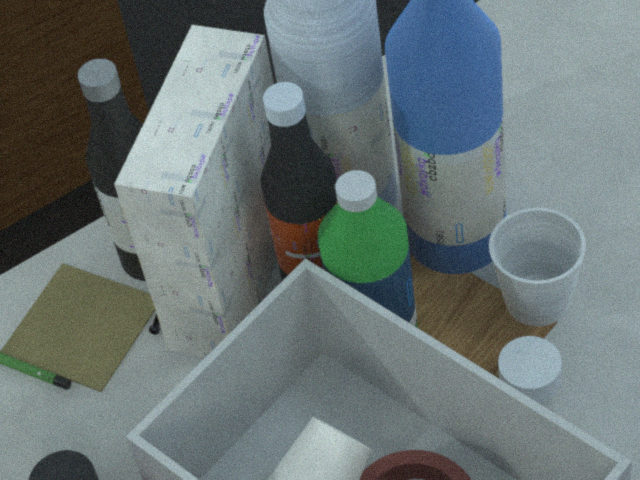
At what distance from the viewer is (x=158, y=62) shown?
9.559ft

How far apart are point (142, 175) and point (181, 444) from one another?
0.21 meters

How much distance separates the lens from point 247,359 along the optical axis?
1245 millimetres

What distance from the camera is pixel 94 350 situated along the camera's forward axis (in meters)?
1.37

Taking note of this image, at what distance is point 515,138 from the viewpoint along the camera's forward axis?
1.47 metres

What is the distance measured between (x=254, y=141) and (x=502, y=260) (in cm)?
22.7

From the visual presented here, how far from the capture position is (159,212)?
120.3 centimetres

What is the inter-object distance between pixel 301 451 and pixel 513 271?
27.3cm

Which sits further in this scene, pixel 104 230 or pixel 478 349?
pixel 104 230

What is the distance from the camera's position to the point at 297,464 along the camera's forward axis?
1.18m

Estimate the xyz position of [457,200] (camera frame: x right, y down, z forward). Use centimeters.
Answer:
(11.1, -3.2, 130.1)

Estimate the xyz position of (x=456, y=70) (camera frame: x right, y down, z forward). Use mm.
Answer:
(101, -125, 1192)

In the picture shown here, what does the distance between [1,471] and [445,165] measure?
43.4 cm

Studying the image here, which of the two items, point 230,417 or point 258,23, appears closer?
point 230,417

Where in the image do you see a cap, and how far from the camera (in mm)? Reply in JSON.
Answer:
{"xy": [531, 367], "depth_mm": 1285}

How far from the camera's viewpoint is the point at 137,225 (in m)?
1.23

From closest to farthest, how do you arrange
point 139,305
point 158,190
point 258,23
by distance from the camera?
point 158,190, point 139,305, point 258,23

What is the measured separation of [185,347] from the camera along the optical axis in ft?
4.43
